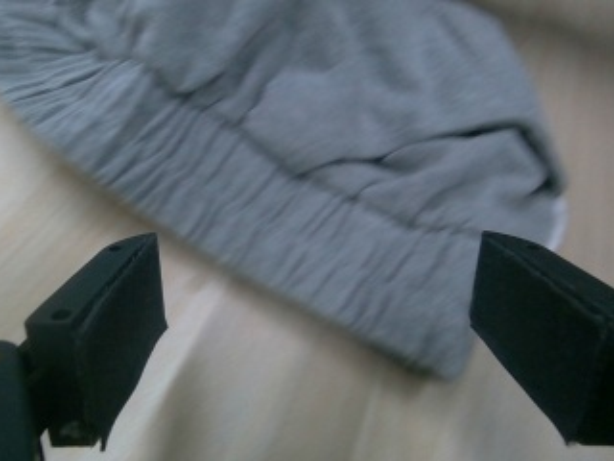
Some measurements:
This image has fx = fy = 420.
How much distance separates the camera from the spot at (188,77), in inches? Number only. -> 7
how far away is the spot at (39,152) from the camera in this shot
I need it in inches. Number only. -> 6
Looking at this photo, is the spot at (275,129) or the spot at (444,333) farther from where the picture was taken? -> spot at (275,129)
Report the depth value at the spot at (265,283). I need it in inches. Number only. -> 5
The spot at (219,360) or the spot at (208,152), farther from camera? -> spot at (208,152)
